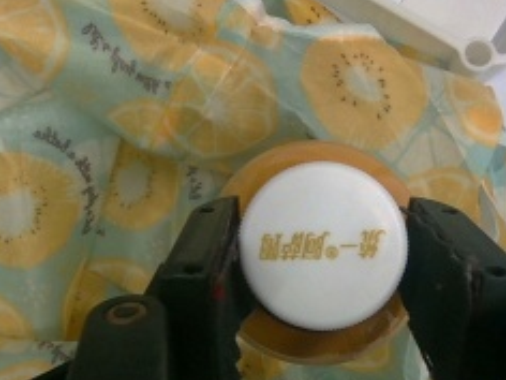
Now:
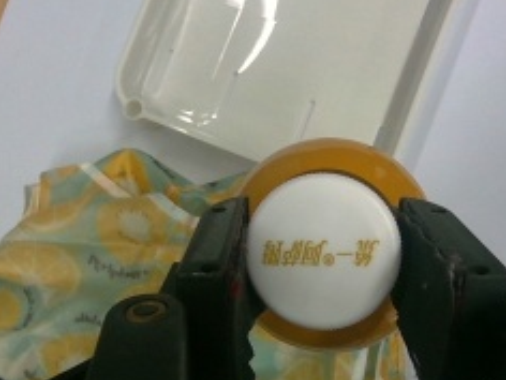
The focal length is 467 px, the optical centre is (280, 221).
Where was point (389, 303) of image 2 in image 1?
on the gripper
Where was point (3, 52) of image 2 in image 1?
out of view
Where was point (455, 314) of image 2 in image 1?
on the gripper
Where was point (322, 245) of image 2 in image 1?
moved
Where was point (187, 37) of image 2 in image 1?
out of view
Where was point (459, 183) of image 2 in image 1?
out of view
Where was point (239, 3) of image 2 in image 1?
out of view
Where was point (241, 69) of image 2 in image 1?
out of view
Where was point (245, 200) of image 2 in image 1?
on the gripper
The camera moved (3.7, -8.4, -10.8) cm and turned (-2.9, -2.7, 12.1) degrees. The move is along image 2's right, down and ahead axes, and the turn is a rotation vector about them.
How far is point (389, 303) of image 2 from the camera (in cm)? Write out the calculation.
Same point in image 1: it moves with the camera, so can't triangulate
Estimated depth ≈ 10.6 cm
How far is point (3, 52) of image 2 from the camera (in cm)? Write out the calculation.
Same point in image 1: out of view, so can't triangulate
Estimated depth ≈ 37.8 cm
